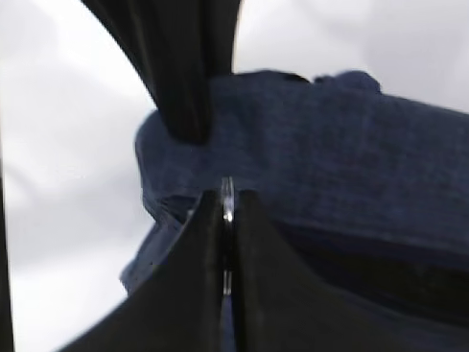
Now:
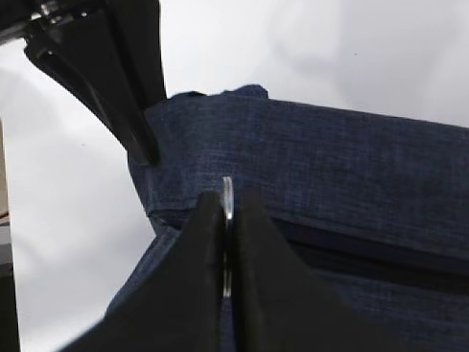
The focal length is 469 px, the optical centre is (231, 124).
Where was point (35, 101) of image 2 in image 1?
[33, 18]
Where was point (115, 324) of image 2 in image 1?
on the gripper
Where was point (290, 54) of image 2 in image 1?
[318, 11]
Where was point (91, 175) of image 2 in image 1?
[95, 109]
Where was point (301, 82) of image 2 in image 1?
[327, 43]
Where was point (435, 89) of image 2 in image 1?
[459, 72]
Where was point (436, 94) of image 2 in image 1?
[459, 77]
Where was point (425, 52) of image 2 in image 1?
[454, 32]
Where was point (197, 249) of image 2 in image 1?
on the gripper
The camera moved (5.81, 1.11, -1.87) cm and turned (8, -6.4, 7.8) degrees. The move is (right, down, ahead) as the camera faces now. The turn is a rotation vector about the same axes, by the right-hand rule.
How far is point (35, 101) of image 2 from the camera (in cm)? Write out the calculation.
Same point in image 1: (33, 18)
Lens distortion: small
With the camera's turn undone = (33, 18) rotated by (-8, 6.4, -7.8) degrees = (88, 110)
Shift in x = 88 − 35 = 53 px
Pixels from centre = 88 − 231 = -143 px
Depth = (focal length × move right − pixels from centre × move ahead) / shift = (469 × 5.81 − (-143) × (-1.87)) / 53 = (2724.89 − 267.41) / 53 = 2457.48 / 53 = 46.4 cm
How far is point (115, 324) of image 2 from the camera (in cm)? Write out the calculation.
Same point in image 1: it moves with the camera, so can't triangulate
Estimated depth ≈ 6.6 cm
